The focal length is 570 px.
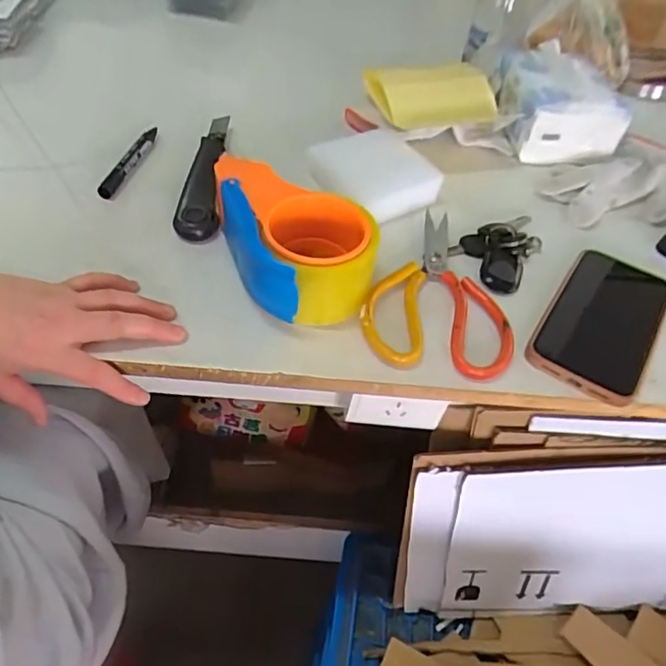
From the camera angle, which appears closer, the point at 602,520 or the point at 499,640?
the point at 602,520

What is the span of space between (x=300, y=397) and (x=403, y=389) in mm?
156

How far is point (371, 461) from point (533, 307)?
60.0 centimetres

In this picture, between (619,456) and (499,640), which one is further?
(499,640)

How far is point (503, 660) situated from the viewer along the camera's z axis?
2.064ft

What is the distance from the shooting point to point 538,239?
520mm

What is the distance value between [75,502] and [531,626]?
504mm

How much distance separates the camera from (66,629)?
438 mm

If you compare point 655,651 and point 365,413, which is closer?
point 365,413

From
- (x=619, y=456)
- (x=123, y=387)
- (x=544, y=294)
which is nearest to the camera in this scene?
(x=123, y=387)

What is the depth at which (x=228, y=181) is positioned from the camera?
0.43 m

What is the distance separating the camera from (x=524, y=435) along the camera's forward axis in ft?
1.75

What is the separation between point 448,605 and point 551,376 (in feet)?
1.15

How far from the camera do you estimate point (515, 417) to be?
1.729ft

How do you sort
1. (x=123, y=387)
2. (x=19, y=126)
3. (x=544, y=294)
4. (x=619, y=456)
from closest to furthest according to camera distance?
(x=123, y=387)
(x=544, y=294)
(x=619, y=456)
(x=19, y=126)

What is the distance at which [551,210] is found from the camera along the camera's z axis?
0.56 metres

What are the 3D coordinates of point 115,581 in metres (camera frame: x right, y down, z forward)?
(-0.216, 0.247, 0.551)

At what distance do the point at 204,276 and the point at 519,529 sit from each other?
39.1 cm

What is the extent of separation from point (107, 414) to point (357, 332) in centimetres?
30.0

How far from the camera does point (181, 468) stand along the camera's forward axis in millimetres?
1023

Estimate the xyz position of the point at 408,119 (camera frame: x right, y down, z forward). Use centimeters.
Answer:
(7.9, -22.8, 60.8)

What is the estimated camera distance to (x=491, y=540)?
583 mm

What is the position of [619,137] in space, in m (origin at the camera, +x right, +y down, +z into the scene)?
(0.287, -0.197, 0.591)
